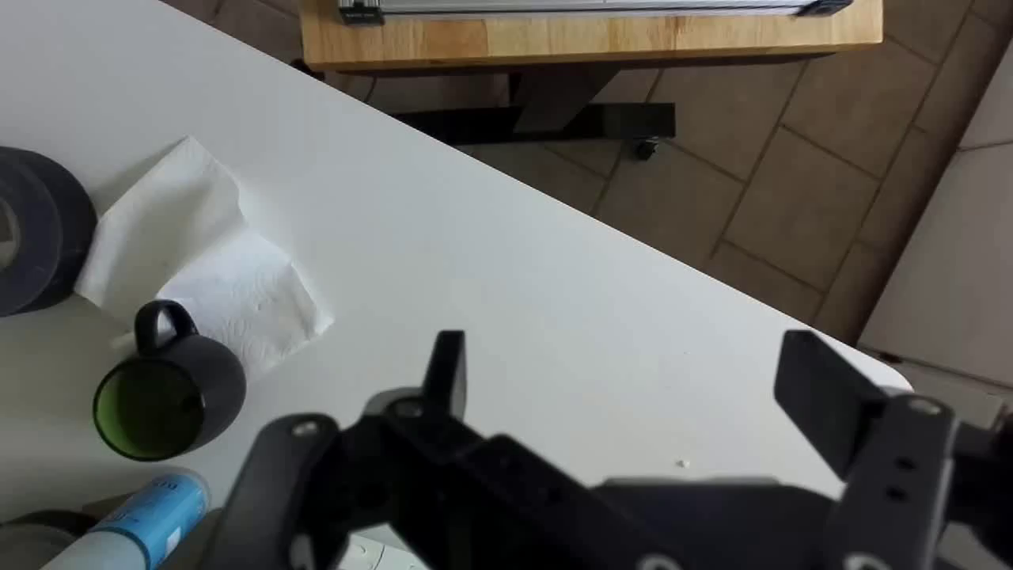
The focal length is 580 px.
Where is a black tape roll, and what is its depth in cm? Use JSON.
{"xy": [55, 229], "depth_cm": 52.4}
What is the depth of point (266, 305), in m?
0.582
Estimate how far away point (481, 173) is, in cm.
59.4
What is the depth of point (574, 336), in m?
0.617
